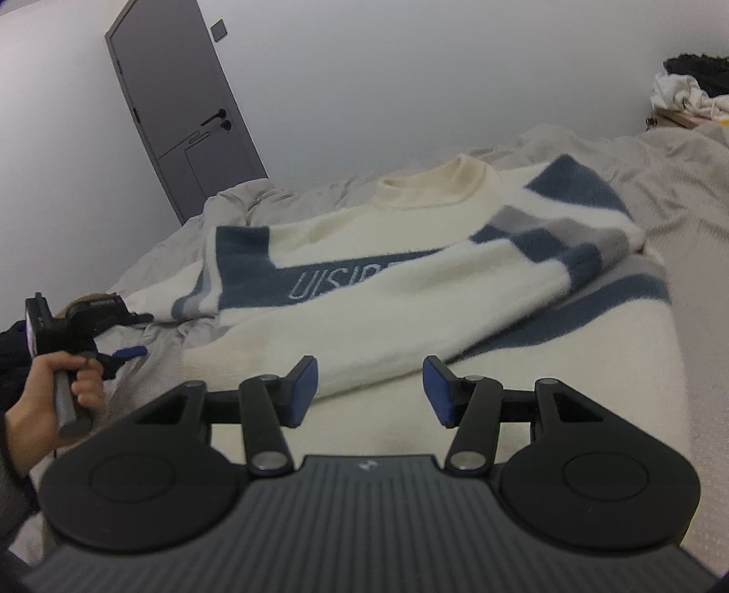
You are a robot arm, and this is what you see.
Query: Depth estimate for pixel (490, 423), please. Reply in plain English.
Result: Maybe 0.070 meters.
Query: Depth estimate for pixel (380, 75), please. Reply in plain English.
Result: Maybe 1.002 meters.
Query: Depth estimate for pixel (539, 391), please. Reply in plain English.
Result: Maybe 0.081 meters.
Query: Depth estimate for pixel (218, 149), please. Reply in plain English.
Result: Maybe 1.473 meters.
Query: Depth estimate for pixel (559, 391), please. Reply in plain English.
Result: Maybe 0.079 meters.
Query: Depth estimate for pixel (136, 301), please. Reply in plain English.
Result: Maybe 0.575 meters.
